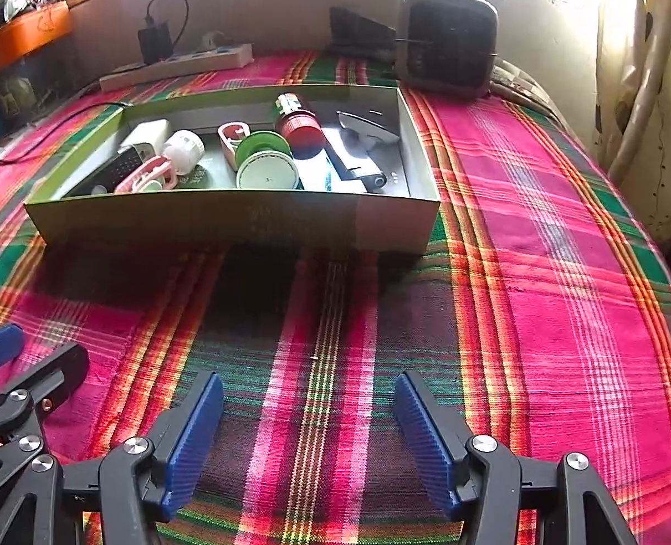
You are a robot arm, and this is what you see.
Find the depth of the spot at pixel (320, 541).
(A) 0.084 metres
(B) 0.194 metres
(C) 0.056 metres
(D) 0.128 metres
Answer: (A) 0.084 metres
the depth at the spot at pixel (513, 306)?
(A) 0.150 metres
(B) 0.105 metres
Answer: (A) 0.150 metres
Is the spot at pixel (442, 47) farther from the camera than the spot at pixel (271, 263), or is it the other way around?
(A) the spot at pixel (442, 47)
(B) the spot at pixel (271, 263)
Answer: (A) the spot at pixel (442, 47)
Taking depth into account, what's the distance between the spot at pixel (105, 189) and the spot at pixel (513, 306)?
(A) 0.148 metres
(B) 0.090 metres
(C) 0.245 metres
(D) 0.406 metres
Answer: (C) 0.245 metres
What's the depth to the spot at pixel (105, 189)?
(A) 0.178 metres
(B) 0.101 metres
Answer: (A) 0.178 metres
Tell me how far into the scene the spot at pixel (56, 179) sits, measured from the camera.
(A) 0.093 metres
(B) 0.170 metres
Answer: (B) 0.170 metres
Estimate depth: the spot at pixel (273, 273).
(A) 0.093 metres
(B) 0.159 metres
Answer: (B) 0.159 metres
